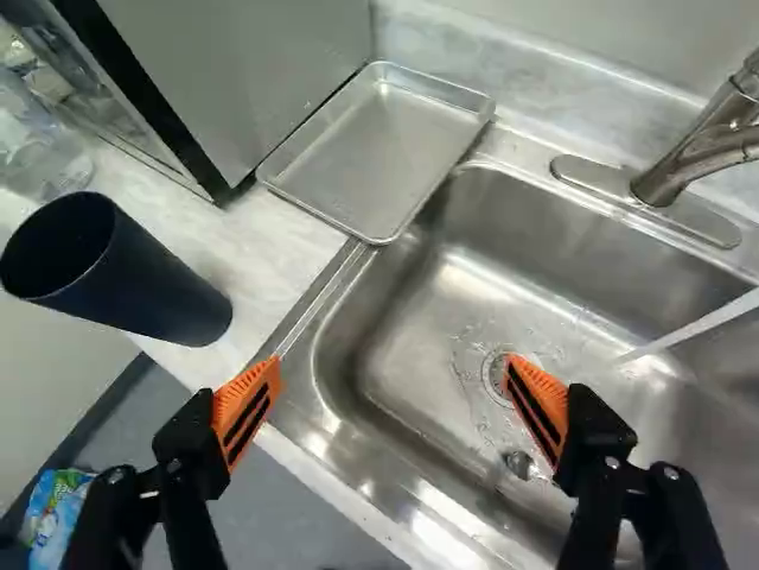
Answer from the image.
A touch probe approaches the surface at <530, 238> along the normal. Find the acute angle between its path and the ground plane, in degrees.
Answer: 10 deg.
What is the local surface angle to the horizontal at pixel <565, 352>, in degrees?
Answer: 8 deg.
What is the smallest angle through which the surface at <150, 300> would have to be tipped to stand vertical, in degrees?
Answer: 5 deg.
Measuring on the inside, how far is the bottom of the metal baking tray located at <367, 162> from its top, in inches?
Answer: 0.9 inches.
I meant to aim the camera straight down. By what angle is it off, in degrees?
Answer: 25 deg.
